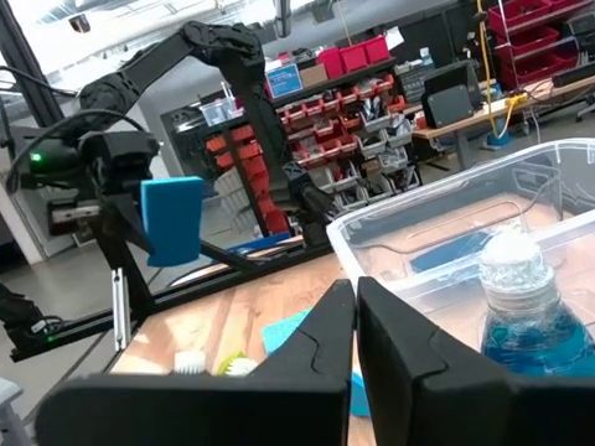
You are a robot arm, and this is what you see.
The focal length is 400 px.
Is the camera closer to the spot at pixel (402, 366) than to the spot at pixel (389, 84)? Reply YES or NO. YES.
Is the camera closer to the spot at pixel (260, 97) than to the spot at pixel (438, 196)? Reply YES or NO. NO.
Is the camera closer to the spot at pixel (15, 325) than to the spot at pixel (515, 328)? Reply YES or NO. NO.
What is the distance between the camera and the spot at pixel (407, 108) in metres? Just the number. 2.537
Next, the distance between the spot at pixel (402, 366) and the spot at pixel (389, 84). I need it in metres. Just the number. 2.345
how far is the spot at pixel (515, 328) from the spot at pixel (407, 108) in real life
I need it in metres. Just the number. 2.556
